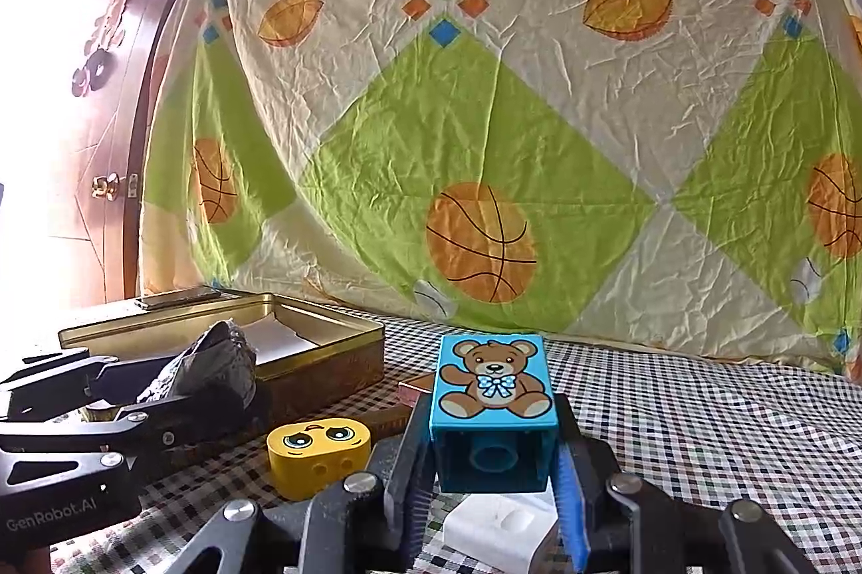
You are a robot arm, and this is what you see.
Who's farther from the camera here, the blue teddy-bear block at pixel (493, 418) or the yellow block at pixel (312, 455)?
The yellow block.
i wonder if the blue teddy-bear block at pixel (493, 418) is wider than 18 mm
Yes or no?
Yes.
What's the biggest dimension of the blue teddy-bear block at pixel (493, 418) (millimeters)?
About 46 mm.
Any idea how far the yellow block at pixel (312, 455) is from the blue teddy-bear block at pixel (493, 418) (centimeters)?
About 14.2 cm.
